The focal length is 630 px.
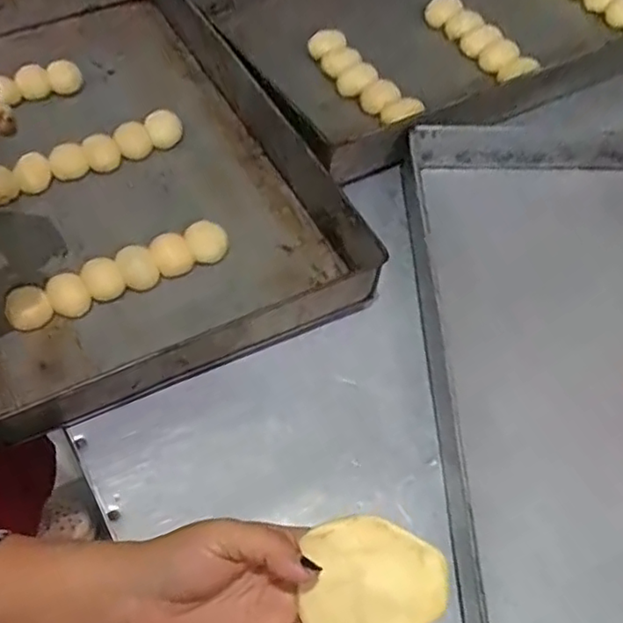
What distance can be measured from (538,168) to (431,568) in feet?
2.032

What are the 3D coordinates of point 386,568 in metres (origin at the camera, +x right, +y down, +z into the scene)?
(0.040, 0.139, 0.331)

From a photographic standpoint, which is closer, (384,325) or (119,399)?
(119,399)

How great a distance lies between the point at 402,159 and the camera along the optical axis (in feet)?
2.676

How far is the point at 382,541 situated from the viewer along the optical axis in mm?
335

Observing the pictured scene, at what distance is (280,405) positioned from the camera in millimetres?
606

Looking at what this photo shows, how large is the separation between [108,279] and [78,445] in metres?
0.187

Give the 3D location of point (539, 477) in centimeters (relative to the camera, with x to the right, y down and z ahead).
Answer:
(21.8, 16.5, 63.4)

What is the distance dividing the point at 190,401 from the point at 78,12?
0.706 m

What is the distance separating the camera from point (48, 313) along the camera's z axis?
633mm

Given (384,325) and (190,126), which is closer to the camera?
(384,325)

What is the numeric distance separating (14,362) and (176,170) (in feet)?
1.094

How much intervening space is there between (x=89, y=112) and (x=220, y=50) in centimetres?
20.2

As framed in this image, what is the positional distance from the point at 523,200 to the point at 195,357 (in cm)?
47.2

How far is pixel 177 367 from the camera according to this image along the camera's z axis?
0.590 meters

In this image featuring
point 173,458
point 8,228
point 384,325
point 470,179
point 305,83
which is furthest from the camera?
point 305,83

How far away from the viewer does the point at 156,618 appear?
31.6cm

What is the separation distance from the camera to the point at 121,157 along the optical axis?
803mm

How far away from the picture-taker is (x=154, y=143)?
2.672 feet

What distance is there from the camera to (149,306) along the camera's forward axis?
2.179 feet

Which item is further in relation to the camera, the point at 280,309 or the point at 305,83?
the point at 305,83

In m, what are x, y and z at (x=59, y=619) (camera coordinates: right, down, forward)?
(-0.138, 0.169, 0.307)

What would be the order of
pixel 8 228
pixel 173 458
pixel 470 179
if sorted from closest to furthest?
1. pixel 173 458
2. pixel 8 228
3. pixel 470 179
